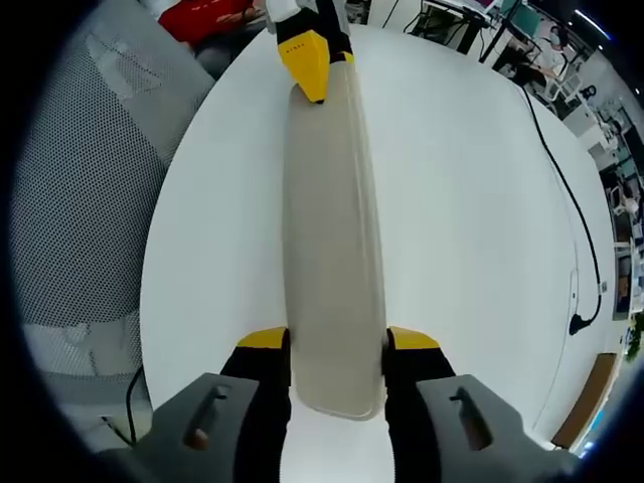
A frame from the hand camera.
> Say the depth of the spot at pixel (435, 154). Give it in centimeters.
~18.8 centimeters
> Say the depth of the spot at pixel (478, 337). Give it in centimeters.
~14.9 centimeters
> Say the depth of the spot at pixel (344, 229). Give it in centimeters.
~10.6 centimeters
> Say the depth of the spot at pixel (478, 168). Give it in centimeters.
~18.9 centimeters
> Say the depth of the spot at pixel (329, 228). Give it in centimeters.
~10.8 centimeters
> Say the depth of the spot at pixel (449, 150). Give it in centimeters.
~19.1 centimeters
